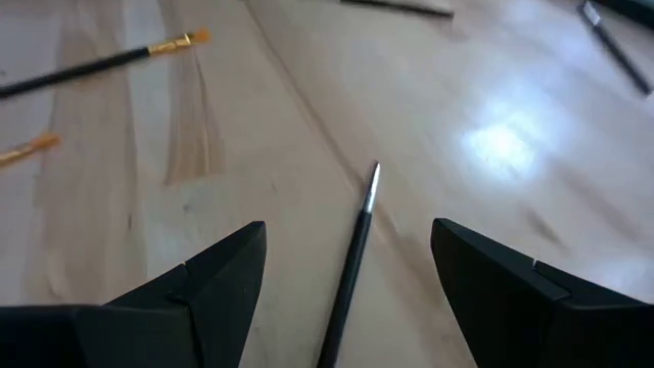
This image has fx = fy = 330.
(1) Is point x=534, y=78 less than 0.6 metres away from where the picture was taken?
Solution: yes
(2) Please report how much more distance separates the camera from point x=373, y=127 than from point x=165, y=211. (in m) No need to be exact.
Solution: 0.05
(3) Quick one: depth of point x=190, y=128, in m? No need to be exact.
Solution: 0.19
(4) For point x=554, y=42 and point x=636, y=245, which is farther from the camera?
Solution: point x=554, y=42
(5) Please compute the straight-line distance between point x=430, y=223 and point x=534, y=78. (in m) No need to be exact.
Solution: 0.17
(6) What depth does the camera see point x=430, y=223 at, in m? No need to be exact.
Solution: 0.16
